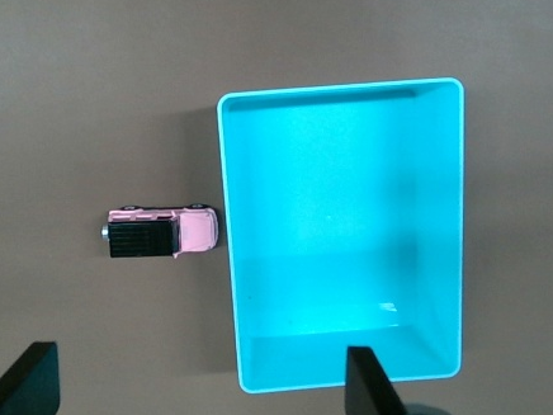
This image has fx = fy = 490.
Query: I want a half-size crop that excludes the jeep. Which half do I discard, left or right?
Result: left
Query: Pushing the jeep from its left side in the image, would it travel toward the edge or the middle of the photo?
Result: the middle
